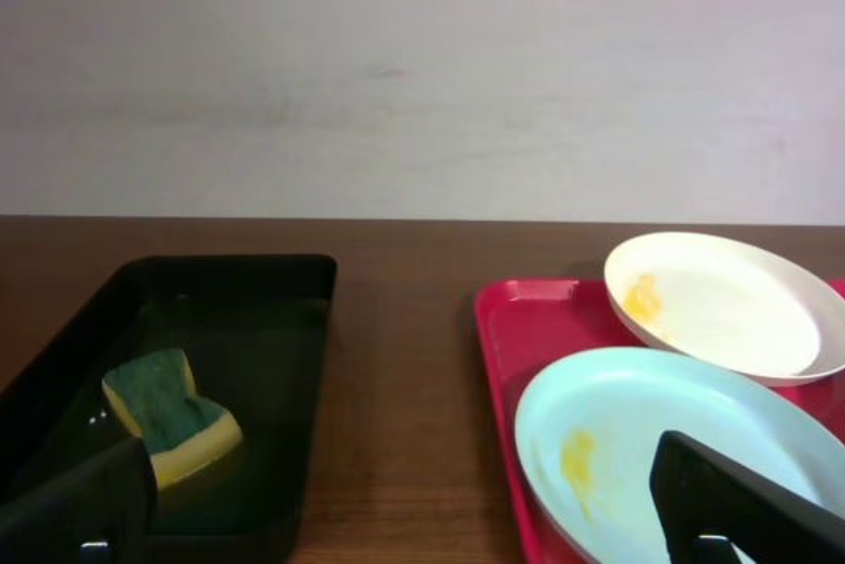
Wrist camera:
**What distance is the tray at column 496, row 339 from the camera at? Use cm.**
41.3 cm.

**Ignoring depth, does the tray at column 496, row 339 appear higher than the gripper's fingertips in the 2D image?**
Yes.

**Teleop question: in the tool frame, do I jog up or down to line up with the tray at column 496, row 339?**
Down.

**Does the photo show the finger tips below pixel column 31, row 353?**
Yes.

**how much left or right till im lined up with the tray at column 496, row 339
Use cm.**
7.5 cm to the right.

